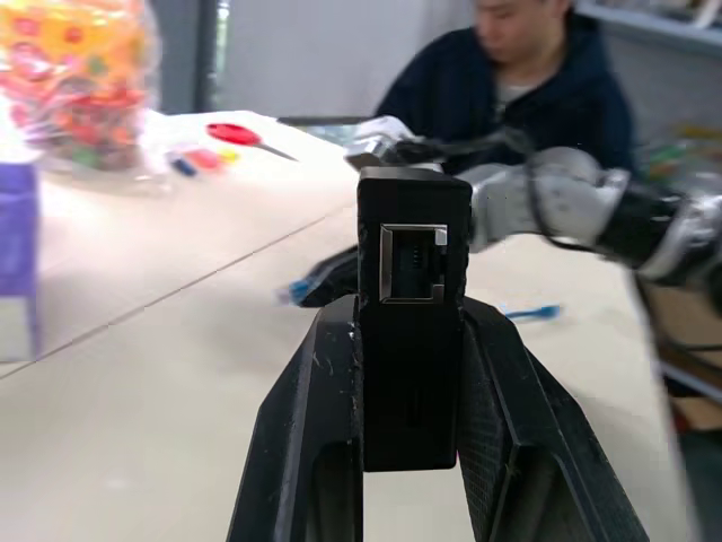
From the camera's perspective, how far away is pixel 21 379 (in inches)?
9.62

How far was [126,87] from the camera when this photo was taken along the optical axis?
18.02 inches

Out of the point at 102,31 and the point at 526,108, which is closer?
the point at 102,31

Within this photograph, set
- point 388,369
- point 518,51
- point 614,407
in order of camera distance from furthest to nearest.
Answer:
point 518,51, point 614,407, point 388,369

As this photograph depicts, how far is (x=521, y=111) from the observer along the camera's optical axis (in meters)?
0.883

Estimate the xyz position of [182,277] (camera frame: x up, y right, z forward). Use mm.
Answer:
(-4, -145, 363)

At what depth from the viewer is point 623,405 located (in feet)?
1.128

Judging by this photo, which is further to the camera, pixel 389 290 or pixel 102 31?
pixel 102 31

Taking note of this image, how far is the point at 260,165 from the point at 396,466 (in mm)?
610

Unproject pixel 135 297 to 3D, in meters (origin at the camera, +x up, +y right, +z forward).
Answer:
(-0.019, -0.166, 0.327)

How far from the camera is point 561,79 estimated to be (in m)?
0.850

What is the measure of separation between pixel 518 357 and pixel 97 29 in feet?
1.617

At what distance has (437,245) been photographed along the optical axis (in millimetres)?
81

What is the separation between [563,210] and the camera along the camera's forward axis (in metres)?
0.299

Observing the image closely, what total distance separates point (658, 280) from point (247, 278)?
1.027 ft

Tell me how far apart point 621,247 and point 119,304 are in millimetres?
351

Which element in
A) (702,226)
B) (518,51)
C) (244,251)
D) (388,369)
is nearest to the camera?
(388,369)

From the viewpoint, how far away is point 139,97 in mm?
475

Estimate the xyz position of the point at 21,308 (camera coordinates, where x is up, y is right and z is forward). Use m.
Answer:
(-0.020, -0.185, 0.241)

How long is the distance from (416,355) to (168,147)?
56.1 cm

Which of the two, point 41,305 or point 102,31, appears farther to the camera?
point 102,31

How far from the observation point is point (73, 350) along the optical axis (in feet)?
0.887
